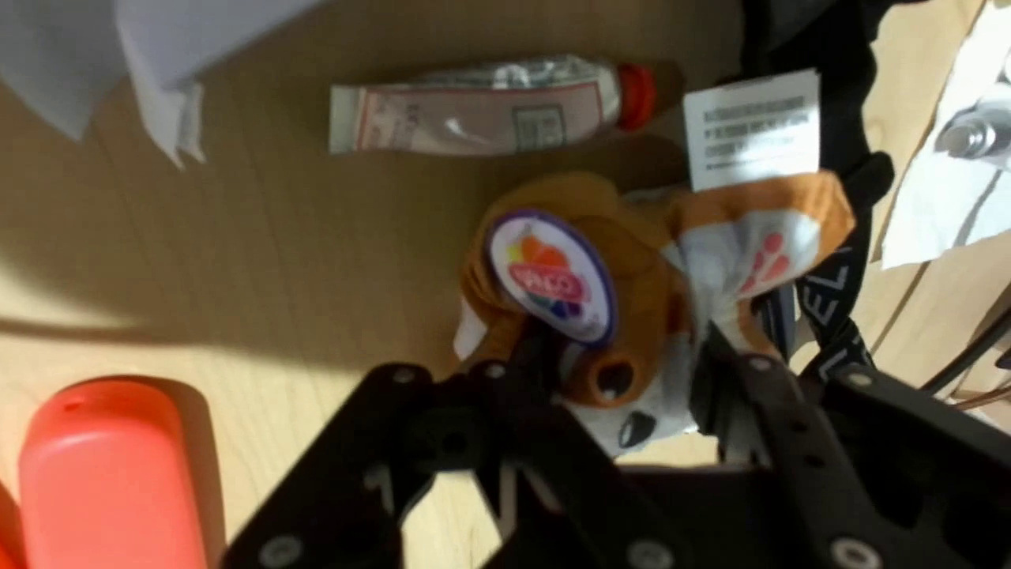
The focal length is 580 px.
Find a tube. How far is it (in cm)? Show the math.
Position in the image: (490, 110)
Opposite edges: (329, 128), (656, 90)
Size in the image = sqrt((656 - 329)^2 + (128 - 90)^2) = 329 px
True size ≈ 8.1 cm
Distance from the camera = focal length * true size / size in the image = 580 * 8.1 / 329 = 14.3 cm
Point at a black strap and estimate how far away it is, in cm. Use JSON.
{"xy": [867, 182], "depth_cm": 17.1}
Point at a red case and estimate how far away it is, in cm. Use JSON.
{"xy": [110, 474], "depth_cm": 14.2}
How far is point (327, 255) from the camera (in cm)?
15.2
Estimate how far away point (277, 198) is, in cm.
13.9
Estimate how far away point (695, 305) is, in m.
0.13
